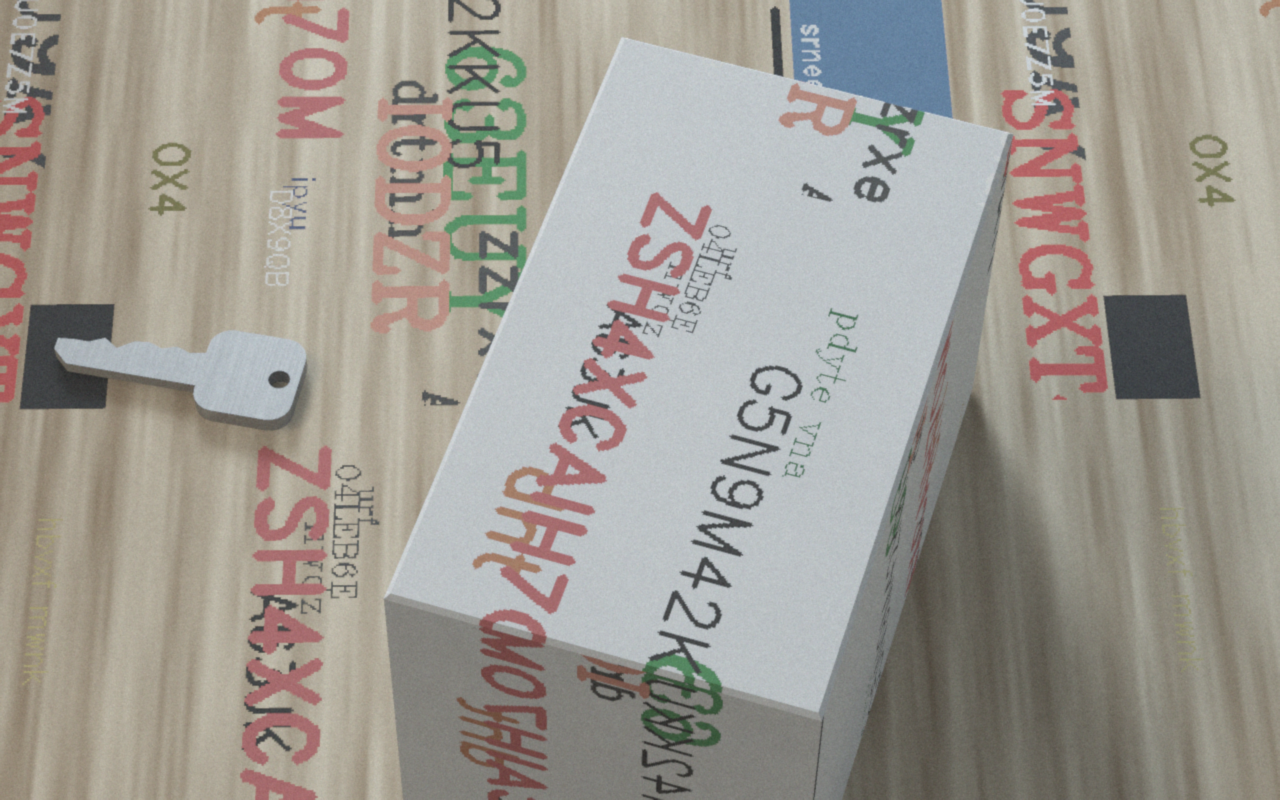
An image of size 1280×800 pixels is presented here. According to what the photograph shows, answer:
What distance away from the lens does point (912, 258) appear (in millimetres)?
535

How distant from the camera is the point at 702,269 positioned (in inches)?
21.00

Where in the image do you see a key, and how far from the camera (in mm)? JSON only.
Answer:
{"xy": [210, 375], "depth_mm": 606}

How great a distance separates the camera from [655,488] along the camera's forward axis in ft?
1.671

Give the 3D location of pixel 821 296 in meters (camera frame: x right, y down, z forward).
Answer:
(0.029, -0.016, 0.531)

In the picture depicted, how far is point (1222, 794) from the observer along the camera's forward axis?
563mm

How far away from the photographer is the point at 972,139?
0.550 metres

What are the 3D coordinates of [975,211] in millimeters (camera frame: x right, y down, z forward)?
(54, -30, 541)

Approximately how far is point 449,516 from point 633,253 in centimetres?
5.7

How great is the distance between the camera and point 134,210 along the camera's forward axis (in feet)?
2.073

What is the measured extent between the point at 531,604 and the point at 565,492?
2.0 centimetres

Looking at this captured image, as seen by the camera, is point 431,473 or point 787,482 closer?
point 787,482

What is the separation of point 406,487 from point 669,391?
9.1cm

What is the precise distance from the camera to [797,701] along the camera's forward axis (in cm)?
48.8

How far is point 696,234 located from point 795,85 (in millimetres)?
36

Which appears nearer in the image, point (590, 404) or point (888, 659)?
point (590, 404)

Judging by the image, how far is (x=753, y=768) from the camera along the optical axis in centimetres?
50.5

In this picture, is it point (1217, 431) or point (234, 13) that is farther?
point (234, 13)
